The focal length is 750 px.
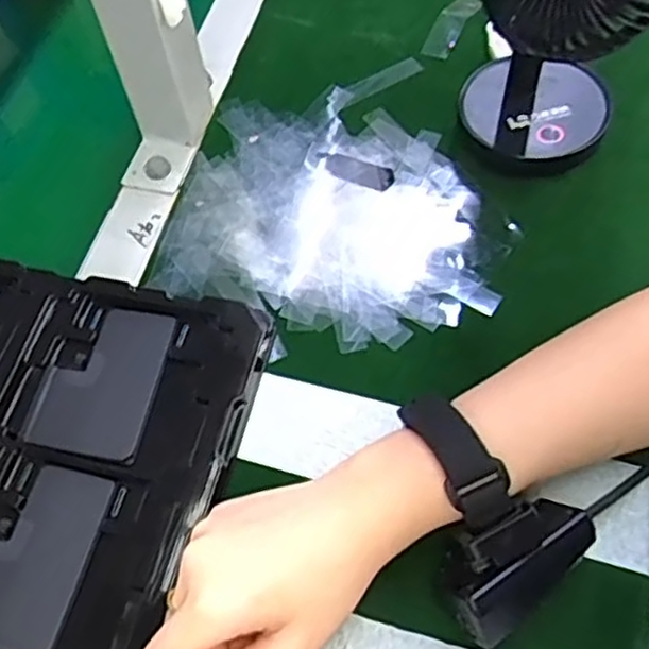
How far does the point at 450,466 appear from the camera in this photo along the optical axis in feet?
1.116

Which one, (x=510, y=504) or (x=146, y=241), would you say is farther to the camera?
(x=146, y=241)

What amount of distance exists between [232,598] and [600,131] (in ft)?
1.206

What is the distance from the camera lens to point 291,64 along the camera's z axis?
22.04 inches

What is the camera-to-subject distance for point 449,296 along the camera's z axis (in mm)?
450

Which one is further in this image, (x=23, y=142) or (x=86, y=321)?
(x=23, y=142)

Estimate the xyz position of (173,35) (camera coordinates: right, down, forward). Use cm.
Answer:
(-9.1, -17.4, 44.3)

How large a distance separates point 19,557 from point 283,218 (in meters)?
0.253

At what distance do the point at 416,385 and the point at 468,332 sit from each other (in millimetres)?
46

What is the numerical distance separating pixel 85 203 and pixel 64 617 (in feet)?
1.641

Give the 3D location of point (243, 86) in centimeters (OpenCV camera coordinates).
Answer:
(-6.1, -18.0, 56.1)

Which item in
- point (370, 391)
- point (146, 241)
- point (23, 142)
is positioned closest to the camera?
point (370, 391)

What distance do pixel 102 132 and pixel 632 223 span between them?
509 millimetres

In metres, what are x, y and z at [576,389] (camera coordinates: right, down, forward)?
(0.114, 0.029, 0.352)

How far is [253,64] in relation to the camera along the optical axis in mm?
567

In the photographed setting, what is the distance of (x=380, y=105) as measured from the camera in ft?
1.757

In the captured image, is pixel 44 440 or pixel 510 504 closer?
pixel 510 504

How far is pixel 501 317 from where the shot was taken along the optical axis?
446 mm

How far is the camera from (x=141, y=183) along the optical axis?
50.3 centimetres

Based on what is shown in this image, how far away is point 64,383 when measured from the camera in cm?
42.4

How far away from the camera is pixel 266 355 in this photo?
0.435 metres

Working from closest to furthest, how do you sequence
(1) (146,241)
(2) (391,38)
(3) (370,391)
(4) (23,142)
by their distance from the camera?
(3) (370,391), (1) (146,241), (2) (391,38), (4) (23,142)

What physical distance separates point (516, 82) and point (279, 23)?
0.199 metres
